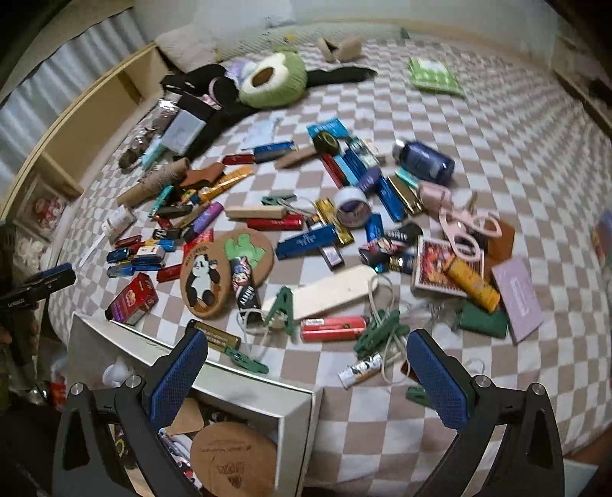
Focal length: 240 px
point 371,188 vs point 297,421 farther: Point 371,188.
distance camera to the red lighter @ 333,328: 23.8 cm.
straight-line distance point 265,301 to the red lighter @ 333,328: 9.0 cm.
depth to point 265,301: 27.9 cm.
point 178,372-to-point 363,436 depth gap: 10.8 cm.
nearer of point 479,195 and point 409,351: Point 409,351.
point 479,195 distance from point 297,421: 36.7 cm.
3D dist point 371,188 to point 363,436: 30.6 cm.
